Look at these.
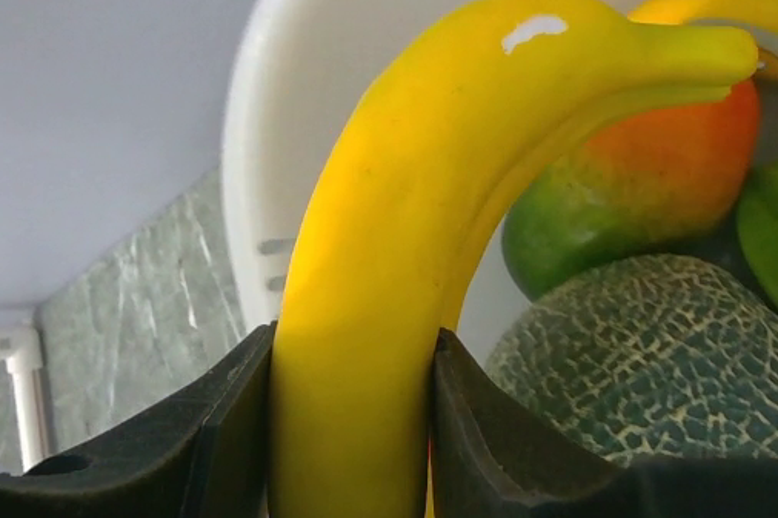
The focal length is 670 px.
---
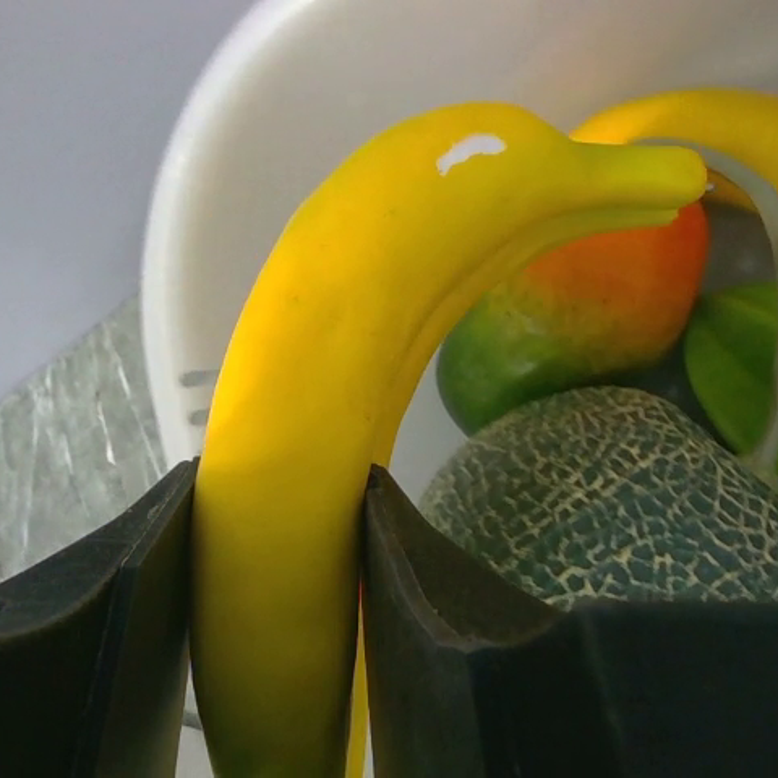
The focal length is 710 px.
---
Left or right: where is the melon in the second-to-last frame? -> right
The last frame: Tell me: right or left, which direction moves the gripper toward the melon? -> right
